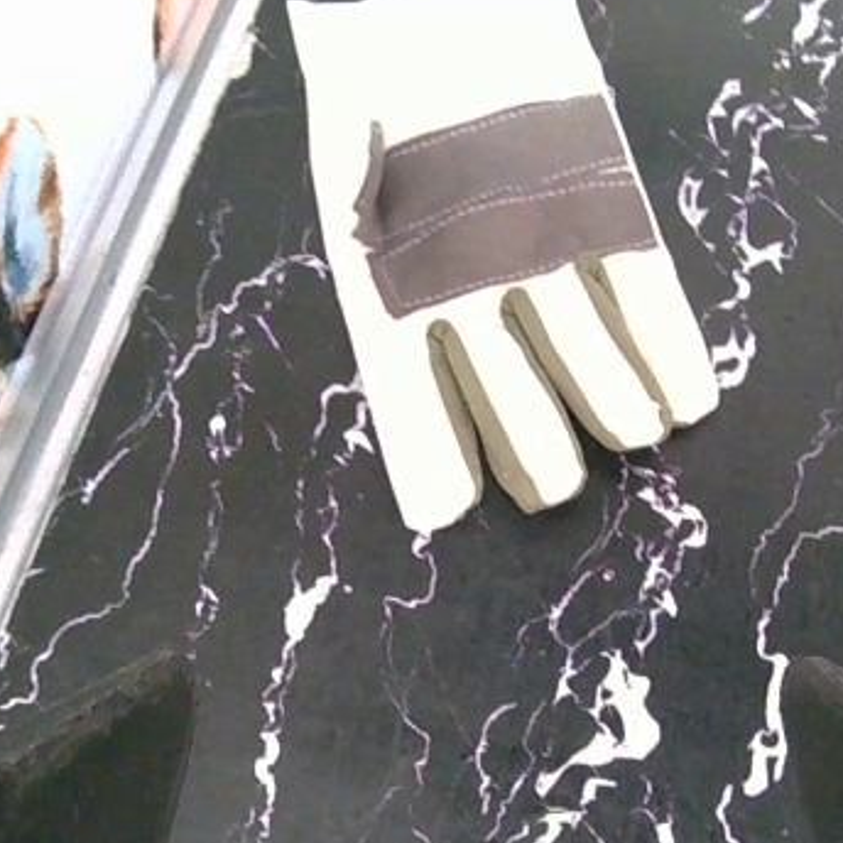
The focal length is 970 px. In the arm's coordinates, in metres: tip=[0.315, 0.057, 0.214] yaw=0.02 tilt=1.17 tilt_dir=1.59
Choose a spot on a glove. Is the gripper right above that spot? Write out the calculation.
Glove: pixel (501, 268)
Where the gripper would land: (491, 778)
Gap right in the image: about 0.003 m
Gap up in the image: about 0.198 m
Image right, in the arm's axes = (cos(yaw), sin(yaw)) = (cos(0.02), sin(0.02)) = (1.000, 0.020)
Image up, in the arm's axes = (-sin(yaw), cos(yaw)) = (-0.020, 1.000)
Move = gap right * image right + gap up * image up = 0.003 * (1.000, 0.020) + 0.198 * (-0.020, 1.000) = (-0.001, 0.198) m
New position = tip + move = (0.315, 0.057) + (-0.001, 0.198) = (0.314, 0.255) m
Length of the move = sqrt((-0.001)^2 + 0.198^2) = 0.198 m
Lined up (within 0.02 m)? 0.198 >= 0.02, so no
